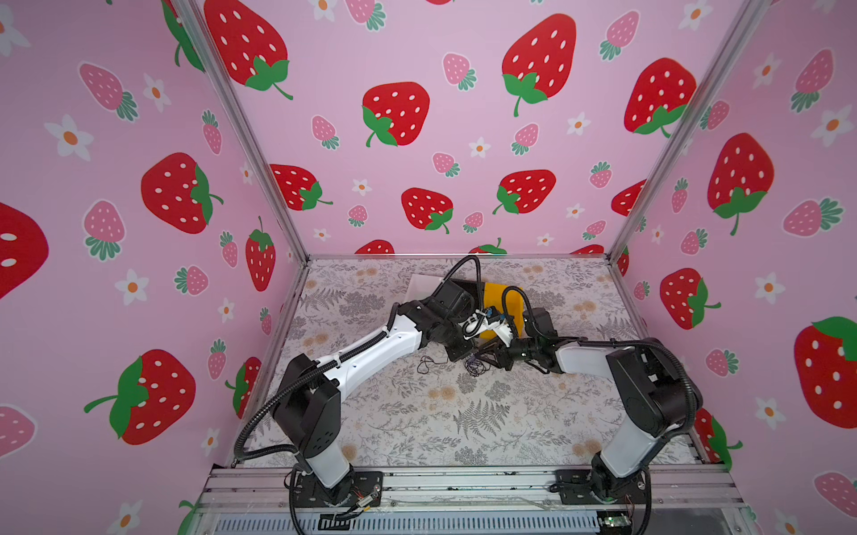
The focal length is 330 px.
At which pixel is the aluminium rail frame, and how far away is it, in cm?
(229, 500), 73.9 cm
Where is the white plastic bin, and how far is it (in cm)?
(420, 286), 109.4 cm
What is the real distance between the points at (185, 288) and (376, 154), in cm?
59.7
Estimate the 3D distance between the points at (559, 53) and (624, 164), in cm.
39.9
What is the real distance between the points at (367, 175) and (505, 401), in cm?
79.0
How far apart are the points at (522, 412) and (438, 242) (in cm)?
65.5
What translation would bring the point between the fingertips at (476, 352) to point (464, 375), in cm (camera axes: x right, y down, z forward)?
-2.9, 7.1, 3.0
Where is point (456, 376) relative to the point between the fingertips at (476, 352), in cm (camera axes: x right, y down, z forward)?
-5.3, 7.4, 2.9
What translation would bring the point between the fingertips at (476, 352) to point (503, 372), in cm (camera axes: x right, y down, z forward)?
8.3, 6.5, 3.7
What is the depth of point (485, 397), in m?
0.896
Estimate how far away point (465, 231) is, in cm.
119.7
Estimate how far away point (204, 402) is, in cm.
71.8
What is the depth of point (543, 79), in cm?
81.8
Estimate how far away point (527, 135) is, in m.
0.929
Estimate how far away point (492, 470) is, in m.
0.788
